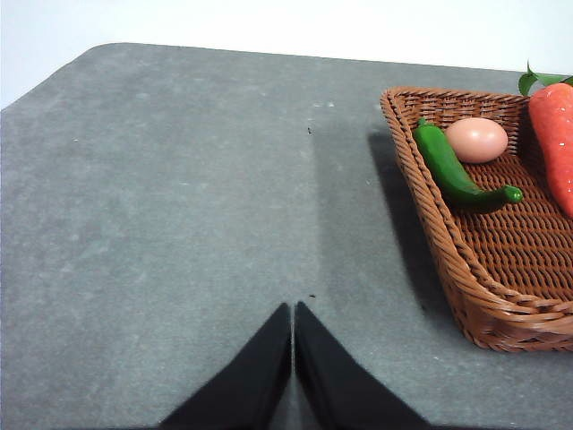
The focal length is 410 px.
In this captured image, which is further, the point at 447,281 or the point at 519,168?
the point at 519,168

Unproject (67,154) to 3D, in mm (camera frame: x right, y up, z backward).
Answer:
(-211, 57, -382)

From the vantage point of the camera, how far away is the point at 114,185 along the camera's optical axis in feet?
1.141

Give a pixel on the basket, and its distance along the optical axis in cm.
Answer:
(474, 296), 19.5 cm

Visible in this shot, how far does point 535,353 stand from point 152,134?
38.1 cm

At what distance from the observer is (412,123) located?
416mm

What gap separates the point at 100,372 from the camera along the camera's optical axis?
0.705ft

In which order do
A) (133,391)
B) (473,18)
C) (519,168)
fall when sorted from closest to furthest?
(133,391)
(519,168)
(473,18)

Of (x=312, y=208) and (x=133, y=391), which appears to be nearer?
(x=133, y=391)

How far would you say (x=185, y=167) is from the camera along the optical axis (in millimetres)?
378

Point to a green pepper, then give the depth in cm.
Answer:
[452, 171], 34.5 cm

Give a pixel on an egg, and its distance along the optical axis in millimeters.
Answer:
(477,140), 378 millimeters

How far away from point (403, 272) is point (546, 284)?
9.3 centimetres

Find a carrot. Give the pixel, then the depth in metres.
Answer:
(555, 135), 0.362 metres

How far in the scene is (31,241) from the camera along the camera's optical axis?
11.34 inches

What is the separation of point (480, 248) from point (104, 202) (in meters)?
0.292

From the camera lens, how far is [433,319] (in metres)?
0.258

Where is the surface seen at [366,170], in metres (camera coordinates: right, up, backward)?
(0.072, 0.044, -0.398)

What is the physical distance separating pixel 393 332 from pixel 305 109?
0.330 m

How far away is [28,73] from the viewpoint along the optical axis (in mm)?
682

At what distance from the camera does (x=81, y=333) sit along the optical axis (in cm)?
23.2
